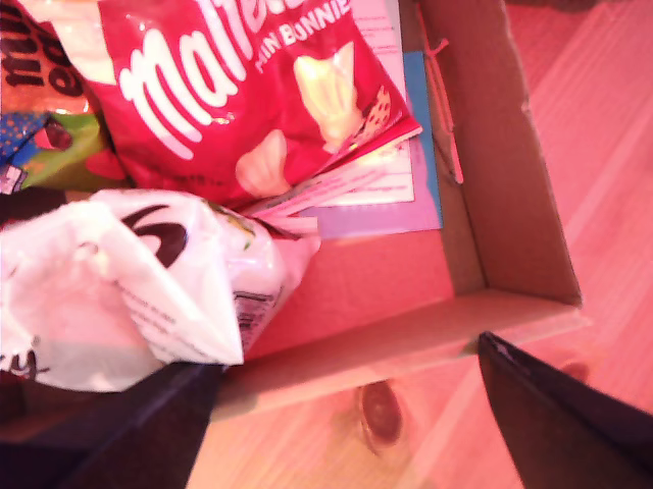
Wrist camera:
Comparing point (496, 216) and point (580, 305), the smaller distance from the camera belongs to point (580, 305).
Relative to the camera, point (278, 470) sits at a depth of 20 cm.
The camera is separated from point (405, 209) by 20 cm.
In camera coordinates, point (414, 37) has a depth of 20 cm.
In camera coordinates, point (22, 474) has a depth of 6 cm.
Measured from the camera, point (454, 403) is 20 cm away.
